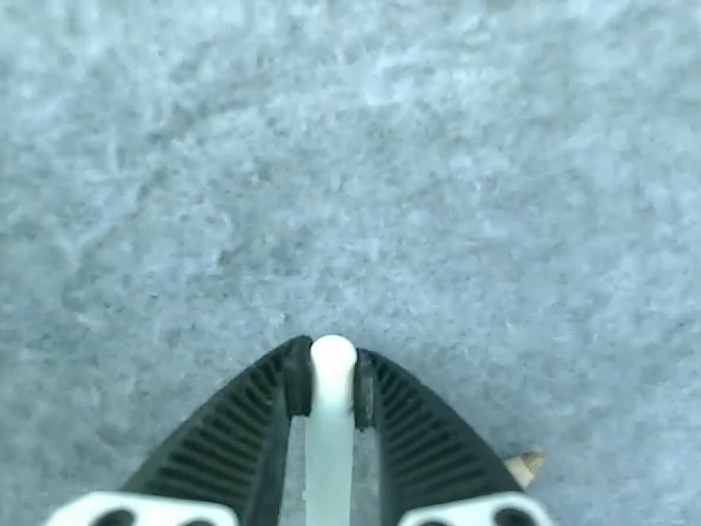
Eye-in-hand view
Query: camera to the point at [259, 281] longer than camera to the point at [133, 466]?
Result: no
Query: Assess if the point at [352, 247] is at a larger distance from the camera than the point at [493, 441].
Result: no
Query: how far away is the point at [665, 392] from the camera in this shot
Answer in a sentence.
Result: The camera is 154 mm from the point at [665, 392].
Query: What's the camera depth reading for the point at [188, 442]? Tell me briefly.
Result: Looks like 89 mm.
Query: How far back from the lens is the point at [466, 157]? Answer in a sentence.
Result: The depth is 117 mm.
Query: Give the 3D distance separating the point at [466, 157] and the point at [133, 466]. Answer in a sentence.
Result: It's about 143 mm.
